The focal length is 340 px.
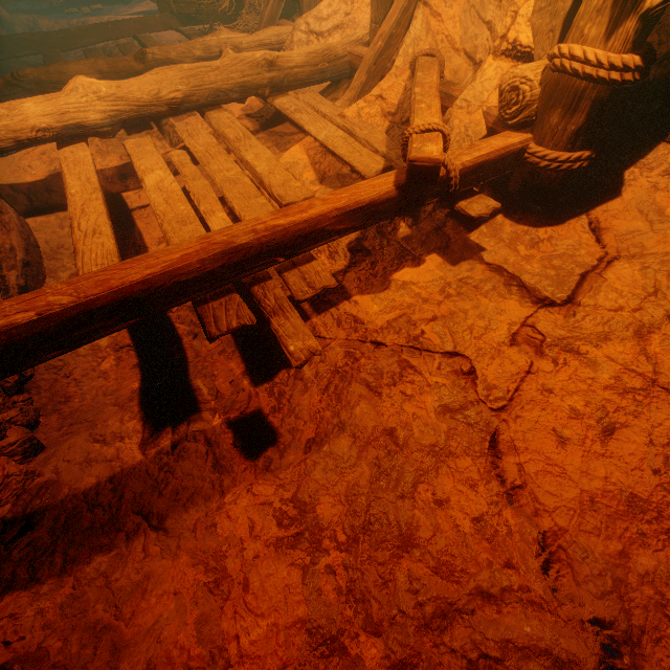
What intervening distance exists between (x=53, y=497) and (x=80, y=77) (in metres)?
3.36

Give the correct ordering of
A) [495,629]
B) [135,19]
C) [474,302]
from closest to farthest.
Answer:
1. [495,629]
2. [474,302]
3. [135,19]

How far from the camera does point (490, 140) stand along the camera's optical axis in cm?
218

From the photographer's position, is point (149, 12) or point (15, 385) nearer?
point (15, 385)

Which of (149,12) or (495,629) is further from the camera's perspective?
(149,12)

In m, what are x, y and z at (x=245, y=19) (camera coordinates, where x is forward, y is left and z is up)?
(4.76, 1.27, 4.49)

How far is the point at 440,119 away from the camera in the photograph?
209 cm

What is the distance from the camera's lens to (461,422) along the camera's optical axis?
5.64ft

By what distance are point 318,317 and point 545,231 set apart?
1.80m

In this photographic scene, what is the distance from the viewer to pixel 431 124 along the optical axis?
1.94 meters

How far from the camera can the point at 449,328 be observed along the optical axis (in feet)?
6.83

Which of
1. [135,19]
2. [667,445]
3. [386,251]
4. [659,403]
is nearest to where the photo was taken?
[667,445]

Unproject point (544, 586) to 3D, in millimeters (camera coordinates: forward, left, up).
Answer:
(1222, -765, -918)

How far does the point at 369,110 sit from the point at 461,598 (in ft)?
11.8

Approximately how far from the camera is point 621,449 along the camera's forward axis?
1.52 metres

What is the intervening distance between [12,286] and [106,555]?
99.4 inches

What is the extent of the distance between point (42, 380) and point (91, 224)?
1.19 m

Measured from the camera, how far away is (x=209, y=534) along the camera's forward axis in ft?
4.91

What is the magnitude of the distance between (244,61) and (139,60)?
1.37 meters

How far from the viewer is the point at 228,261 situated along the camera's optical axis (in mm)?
1687

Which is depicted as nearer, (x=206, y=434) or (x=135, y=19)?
(x=206, y=434)

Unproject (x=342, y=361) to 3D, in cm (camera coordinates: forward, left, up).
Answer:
(211, -5, -17)

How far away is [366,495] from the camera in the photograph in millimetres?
1548
